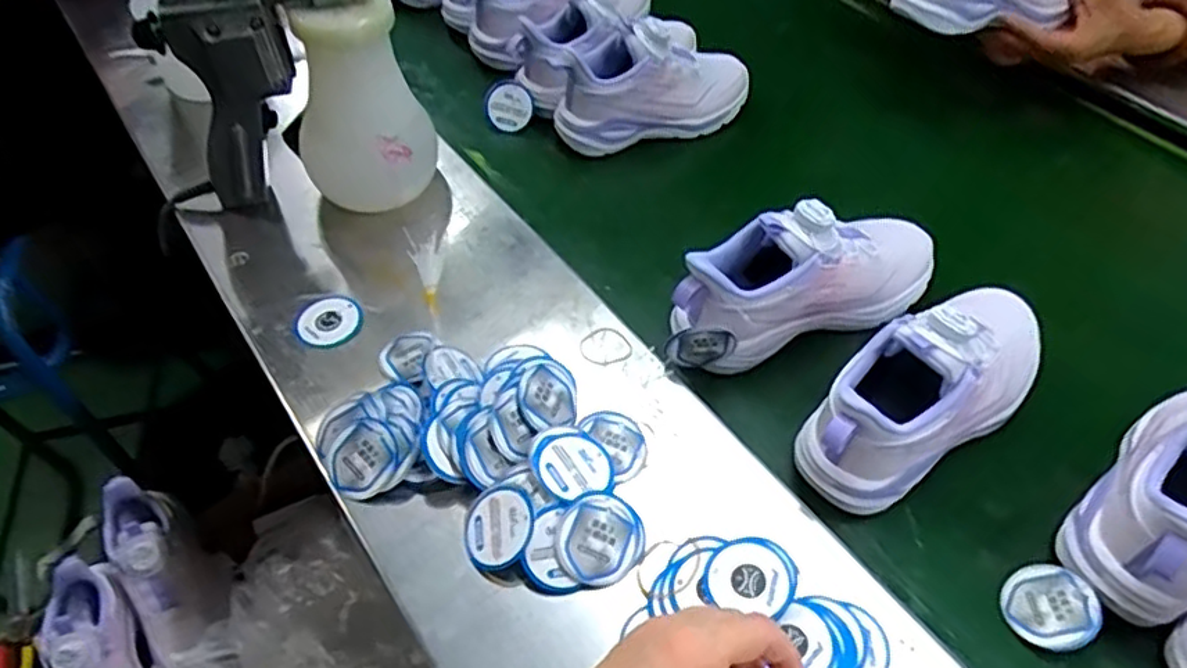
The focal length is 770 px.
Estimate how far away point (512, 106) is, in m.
0.754
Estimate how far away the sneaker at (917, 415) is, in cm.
50.8
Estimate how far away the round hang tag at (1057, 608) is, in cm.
45.8
